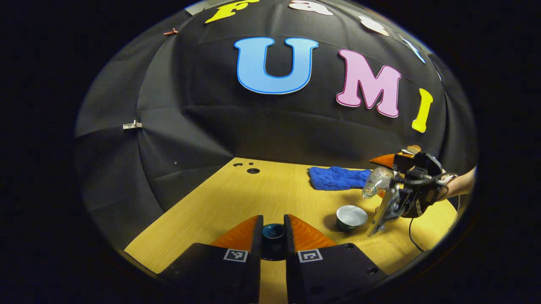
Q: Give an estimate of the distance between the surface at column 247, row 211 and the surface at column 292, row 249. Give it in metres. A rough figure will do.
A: 0.27 metres.
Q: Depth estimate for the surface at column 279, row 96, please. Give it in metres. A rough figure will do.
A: 0.47 metres.
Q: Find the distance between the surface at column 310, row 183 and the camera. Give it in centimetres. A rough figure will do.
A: 48 centimetres.
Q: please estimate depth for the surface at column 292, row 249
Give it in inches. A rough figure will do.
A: 3 inches.
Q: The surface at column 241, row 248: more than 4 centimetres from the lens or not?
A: Yes.
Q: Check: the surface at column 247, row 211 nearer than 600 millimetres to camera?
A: Yes.
